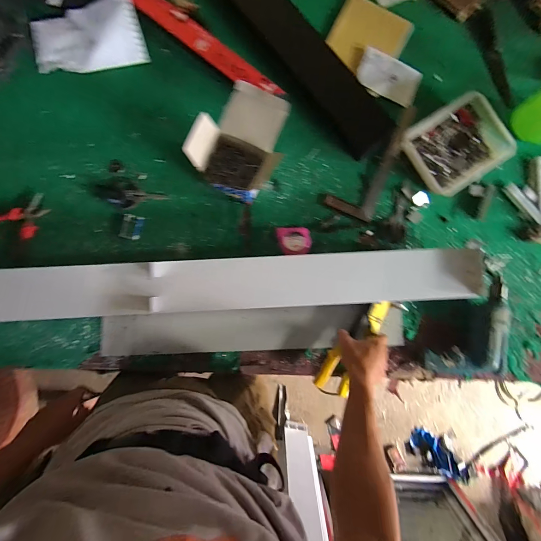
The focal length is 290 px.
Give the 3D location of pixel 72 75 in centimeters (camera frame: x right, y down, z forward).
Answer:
(-45.5, -45.0, 65.0)

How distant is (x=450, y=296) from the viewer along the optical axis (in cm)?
58.9

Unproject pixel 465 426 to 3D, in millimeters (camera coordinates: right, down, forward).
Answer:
(907, 725, 1350)

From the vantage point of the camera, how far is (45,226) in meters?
0.63

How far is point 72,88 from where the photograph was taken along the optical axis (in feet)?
2.15

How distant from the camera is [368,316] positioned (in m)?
0.63

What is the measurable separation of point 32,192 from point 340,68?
724mm

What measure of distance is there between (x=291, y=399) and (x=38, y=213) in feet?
3.75

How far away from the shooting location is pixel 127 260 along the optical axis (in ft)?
2.11

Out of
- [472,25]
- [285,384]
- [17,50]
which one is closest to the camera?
[17,50]

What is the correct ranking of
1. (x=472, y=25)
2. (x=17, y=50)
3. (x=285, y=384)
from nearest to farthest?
(x=17, y=50)
(x=472, y=25)
(x=285, y=384)

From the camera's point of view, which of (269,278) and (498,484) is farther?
(498,484)

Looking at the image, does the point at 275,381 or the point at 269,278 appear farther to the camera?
the point at 275,381

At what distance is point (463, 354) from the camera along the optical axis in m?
0.64

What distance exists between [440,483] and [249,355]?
4.060 ft

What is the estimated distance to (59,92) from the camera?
65.2 cm

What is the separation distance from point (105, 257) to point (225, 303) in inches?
11.33

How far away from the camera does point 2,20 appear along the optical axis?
0.60 meters

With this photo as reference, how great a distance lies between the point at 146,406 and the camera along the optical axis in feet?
1.34

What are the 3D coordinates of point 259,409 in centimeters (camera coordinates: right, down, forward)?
(-2.1, 26.2, 55.1)

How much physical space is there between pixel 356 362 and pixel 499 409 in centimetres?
128.9

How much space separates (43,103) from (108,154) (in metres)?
0.19

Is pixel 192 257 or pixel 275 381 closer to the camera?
pixel 192 257
